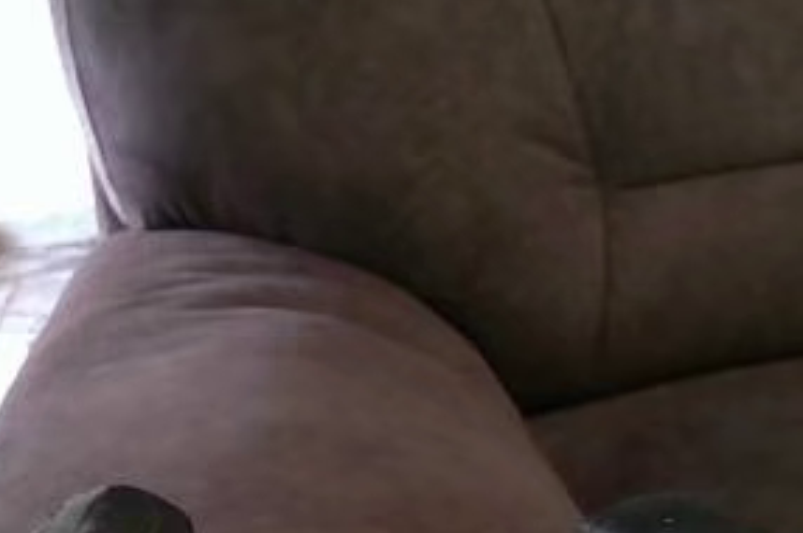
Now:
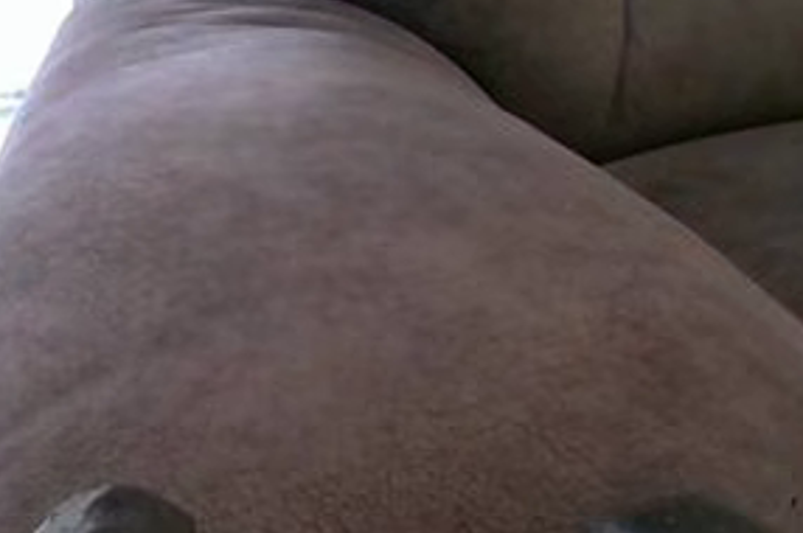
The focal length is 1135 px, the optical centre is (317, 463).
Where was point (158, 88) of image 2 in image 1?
[109, 412]
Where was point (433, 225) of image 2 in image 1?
out of view
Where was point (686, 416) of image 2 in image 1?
out of view
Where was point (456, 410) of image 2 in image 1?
out of view
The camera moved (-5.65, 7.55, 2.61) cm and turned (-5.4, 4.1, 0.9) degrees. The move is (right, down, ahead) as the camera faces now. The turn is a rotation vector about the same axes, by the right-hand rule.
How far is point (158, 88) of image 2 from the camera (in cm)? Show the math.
Same point in image 1: (109, 412)
Lens distortion: small
With the camera's turn undone = (109, 412) rotated by (5.4, -4.1, -0.9) degrees = (20, 306)
Parallax in y = 306 - 88 = 218 px
Pixels from centre = 306 - 463 = -157 px
Depth = (focal length × move down - pixels from centre × move ahead) / parallax = (1135 × 7.55 - (-157) × 2.61) / 218 = (8569.25 - (-409.77)) / 218 = 8979.02 / 218 = 41.2 cm
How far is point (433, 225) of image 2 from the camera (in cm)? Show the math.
Same point in image 1: out of view, so can't triangulate
Estimated depth ≈ 27.4 cm
